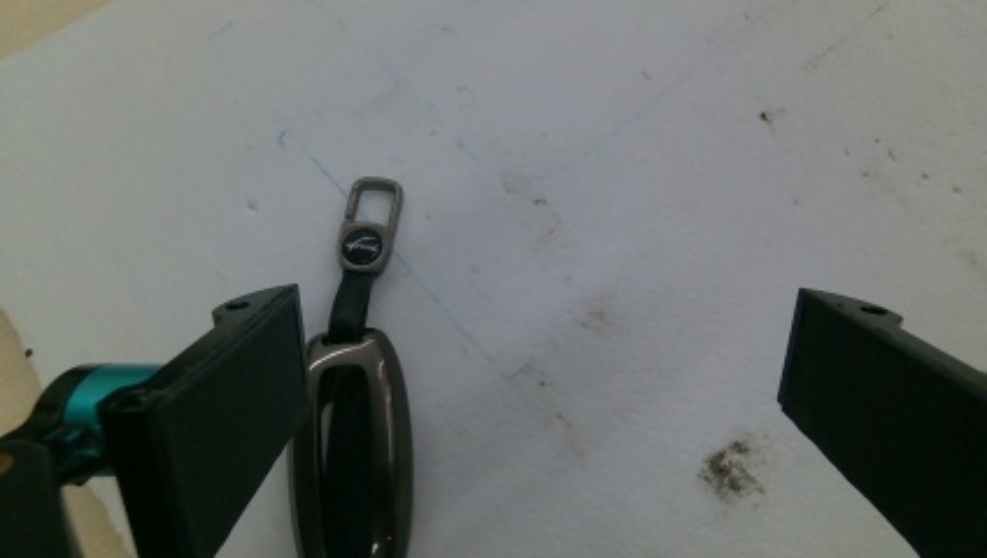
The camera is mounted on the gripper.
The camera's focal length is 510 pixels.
What would you say the width of the metal clip located at (x=364, y=238) is?
0.021 m
Estimate how far from the lens the metal clip located at (x=364, y=238) is.
0.199 m
